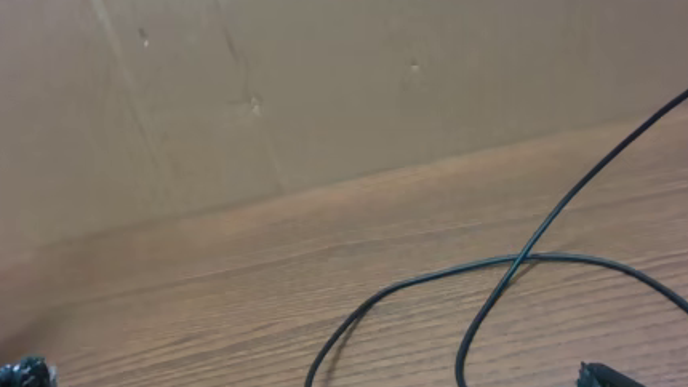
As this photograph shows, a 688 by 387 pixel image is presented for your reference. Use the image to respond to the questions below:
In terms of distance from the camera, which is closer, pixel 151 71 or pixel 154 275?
pixel 154 275

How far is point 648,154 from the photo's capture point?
498 mm

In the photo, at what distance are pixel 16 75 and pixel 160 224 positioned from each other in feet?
0.83

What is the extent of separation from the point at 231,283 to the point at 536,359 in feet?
0.94

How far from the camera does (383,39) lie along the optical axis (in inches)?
22.36

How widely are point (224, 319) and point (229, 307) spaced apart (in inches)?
0.58

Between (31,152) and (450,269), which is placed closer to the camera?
(450,269)

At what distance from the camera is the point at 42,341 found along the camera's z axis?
1.638 feet

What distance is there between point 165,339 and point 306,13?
1.189 feet

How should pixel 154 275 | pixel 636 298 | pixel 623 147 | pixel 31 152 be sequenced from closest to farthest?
pixel 636 298
pixel 623 147
pixel 154 275
pixel 31 152

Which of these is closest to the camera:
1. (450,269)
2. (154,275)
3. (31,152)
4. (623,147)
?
(450,269)

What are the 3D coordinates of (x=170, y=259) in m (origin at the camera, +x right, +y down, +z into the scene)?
(-0.197, 0.075, 0.580)

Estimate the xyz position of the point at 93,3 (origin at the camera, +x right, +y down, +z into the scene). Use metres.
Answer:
(-0.285, -0.216, 0.578)

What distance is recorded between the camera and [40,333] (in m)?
0.51

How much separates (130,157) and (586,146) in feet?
1.75

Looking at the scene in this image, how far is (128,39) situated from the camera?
0.59 metres

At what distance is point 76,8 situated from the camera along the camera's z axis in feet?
1.91

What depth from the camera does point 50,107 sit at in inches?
24.89

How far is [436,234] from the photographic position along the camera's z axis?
47.6 cm

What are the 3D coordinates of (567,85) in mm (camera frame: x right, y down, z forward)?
(241, -117, 572)

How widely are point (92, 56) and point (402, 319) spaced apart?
1.567 feet

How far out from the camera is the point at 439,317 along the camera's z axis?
14.82 inches
